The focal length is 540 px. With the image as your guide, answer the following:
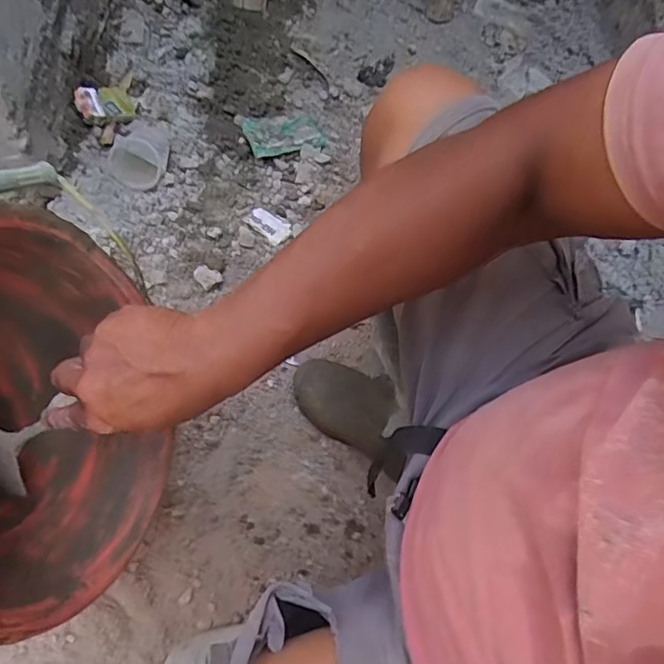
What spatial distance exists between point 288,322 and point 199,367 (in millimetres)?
64

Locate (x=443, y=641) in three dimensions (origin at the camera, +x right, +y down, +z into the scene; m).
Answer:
(0.062, 0.172, 0.297)

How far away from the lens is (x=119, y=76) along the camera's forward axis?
3.878ft

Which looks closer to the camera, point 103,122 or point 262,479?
point 262,479

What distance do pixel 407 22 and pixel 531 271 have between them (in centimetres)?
108.5

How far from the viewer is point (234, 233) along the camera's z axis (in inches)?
37.96

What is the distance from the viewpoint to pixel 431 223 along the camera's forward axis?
327 mm

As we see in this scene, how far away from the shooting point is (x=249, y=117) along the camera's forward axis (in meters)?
1.12

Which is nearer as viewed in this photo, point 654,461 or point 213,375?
point 654,461

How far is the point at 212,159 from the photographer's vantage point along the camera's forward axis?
105.1 centimetres

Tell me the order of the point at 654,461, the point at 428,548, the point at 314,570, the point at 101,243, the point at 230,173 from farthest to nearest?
the point at 230,173
the point at 101,243
the point at 314,570
the point at 428,548
the point at 654,461

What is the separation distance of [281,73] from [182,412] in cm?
104.2

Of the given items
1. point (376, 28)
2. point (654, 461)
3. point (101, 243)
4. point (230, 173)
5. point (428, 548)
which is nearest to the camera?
point (654, 461)

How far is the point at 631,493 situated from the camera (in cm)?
24.9

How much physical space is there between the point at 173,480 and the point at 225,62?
919mm

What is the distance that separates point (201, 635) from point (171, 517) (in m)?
0.14

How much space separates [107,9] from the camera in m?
1.28

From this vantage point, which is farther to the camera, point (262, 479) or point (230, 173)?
point (230, 173)

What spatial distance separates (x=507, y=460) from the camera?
0.30 metres

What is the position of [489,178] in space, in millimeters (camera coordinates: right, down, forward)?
(90, -87, 314)

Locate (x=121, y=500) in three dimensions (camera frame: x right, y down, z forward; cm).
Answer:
(-19.4, 15.5, 49.1)

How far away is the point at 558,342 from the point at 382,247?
221mm

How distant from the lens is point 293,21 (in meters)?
1.30
